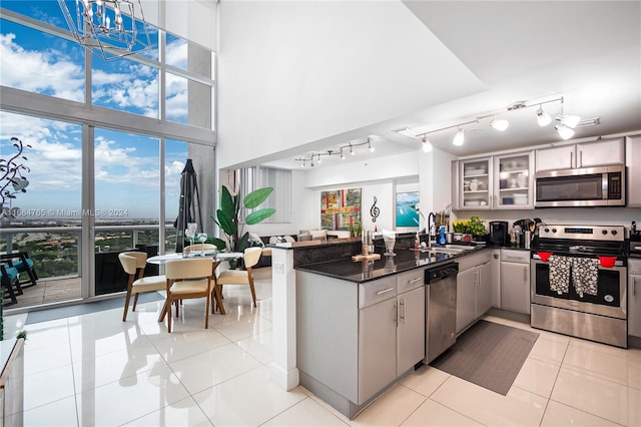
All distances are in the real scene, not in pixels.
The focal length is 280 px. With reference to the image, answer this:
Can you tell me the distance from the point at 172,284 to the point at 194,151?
330 centimetres

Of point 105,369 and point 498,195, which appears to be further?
point 498,195

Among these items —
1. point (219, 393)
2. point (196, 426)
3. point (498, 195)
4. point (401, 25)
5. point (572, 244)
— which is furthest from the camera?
point (498, 195)

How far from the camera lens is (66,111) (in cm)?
407

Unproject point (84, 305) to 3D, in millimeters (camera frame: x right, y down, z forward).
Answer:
(-3478, 1351, 4086)

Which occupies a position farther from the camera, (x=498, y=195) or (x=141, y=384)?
(x=498, y=195)

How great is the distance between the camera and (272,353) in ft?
8.07

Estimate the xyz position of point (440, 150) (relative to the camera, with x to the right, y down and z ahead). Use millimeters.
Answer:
(1814, -949, 4199)

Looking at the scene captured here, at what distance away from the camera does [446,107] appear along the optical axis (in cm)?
251

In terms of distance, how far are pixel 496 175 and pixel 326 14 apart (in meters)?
3.18

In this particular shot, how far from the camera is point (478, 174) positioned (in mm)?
4266

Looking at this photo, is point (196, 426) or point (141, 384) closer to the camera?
point (196, 426)

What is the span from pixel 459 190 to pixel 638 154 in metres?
1.90

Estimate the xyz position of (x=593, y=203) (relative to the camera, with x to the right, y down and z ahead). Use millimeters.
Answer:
(3222, -112, 3271)

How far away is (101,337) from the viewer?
9.75 feet

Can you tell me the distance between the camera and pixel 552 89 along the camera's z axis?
218cm

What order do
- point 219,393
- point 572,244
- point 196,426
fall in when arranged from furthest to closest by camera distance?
point 572,244 → point 219,393 → point 196,426

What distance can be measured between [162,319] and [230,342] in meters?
1.13

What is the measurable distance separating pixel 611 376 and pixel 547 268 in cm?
121

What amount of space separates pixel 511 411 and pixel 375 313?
1145mm

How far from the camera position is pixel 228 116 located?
17.4ft

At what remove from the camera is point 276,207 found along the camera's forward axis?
23.9 ft

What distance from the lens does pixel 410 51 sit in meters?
2.48
